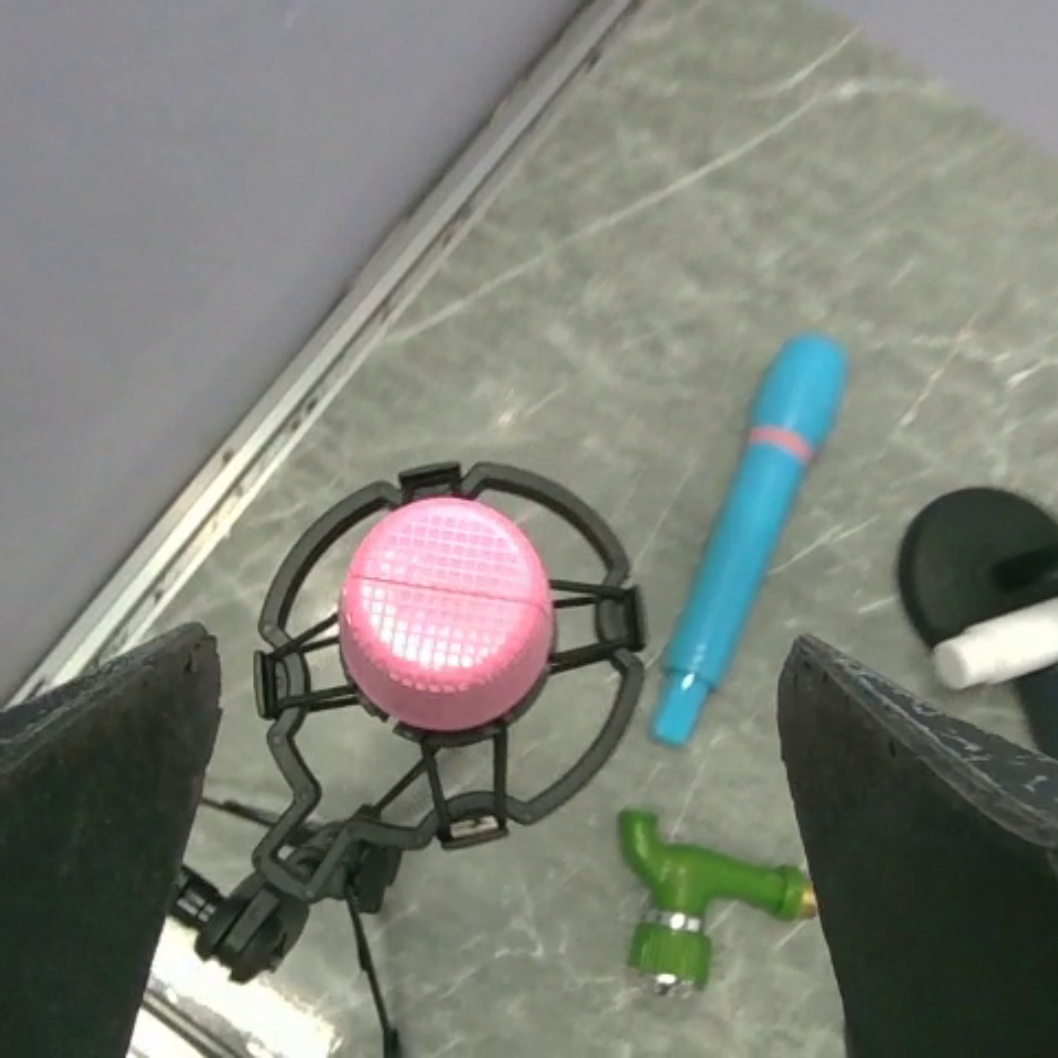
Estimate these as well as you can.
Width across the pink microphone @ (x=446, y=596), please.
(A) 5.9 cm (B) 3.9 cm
B
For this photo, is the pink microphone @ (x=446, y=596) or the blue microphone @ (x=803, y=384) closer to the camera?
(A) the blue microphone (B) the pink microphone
B
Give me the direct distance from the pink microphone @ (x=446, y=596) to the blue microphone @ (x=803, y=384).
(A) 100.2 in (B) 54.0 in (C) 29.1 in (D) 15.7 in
D
